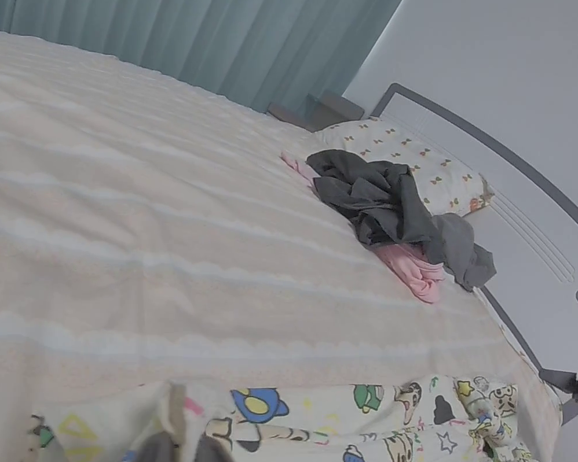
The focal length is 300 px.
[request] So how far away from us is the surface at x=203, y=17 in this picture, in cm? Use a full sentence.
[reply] Seen from the camera, the surface at x=203, y=17 lies at a depth of 116.6 centimeters.
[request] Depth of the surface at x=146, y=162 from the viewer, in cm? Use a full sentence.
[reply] Looking through the camera, the surface at x=146, y=162 is about 31.3 centimeters away.
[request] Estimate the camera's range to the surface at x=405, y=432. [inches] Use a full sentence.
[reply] The depth of the surface at x=405, y=432 is 8.2 inches.
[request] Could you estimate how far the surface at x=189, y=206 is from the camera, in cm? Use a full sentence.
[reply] The z-distance from the camera to the surface at x=189, y=206 is 29.5 centimeters.
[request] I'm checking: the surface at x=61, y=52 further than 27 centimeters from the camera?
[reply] Yes
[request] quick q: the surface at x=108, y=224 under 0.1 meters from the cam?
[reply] No
